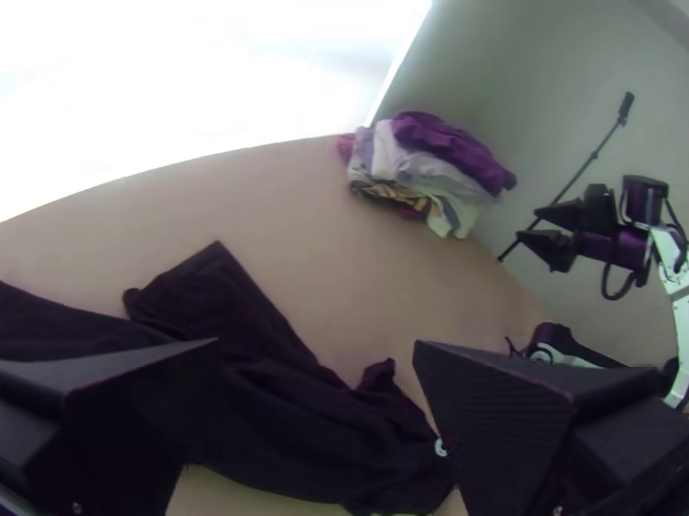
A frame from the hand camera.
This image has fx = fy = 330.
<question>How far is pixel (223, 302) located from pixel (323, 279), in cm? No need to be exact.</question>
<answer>16cm</answer>
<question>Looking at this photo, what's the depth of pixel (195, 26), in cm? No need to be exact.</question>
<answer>54cm</answer>
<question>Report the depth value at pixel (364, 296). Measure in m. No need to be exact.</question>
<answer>0.51m</answer>
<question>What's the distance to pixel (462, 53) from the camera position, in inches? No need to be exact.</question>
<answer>46in</answer>
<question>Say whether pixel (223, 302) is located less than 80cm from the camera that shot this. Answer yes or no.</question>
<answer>Yes</answer>
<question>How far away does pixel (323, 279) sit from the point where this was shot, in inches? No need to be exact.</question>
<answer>20in</answer>
